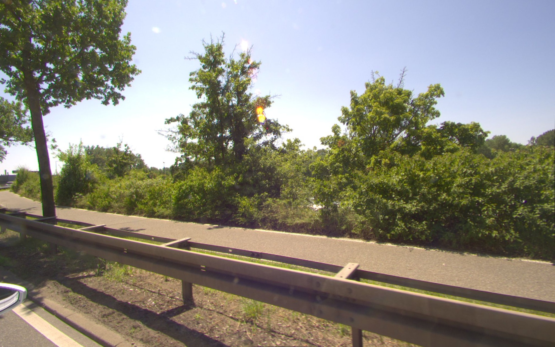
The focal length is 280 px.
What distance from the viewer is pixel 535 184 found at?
14.1 ft

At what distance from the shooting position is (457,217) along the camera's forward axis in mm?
5394

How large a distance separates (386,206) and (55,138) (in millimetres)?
18435

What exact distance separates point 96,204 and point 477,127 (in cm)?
1444

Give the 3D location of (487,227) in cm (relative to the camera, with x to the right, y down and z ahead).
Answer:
(345, 76, 466)

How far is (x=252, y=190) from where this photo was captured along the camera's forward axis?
8198 millimetres

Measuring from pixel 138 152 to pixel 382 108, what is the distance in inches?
844

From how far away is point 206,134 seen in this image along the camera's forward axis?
405 inches

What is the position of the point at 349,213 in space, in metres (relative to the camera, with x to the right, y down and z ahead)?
(1.58, 0.74, 6.30)

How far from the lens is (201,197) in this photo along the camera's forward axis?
8.55 metres

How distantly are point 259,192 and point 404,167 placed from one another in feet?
13.0

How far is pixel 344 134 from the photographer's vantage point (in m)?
9.06

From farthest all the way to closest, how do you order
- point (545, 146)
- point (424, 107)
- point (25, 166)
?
point (25, 166) → point (424, 107) → point (545, 146)

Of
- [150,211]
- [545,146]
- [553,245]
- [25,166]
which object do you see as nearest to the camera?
[553,245]

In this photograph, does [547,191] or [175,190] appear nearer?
[547,191]

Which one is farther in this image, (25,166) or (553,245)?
(25,166)

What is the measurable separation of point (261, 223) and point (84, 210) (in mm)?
9513

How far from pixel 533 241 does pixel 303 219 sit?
403cm

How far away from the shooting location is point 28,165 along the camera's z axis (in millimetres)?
31509

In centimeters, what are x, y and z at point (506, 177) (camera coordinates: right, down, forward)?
(392, -3, 488)

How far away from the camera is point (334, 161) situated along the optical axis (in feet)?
30.8

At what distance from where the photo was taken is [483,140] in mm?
7498
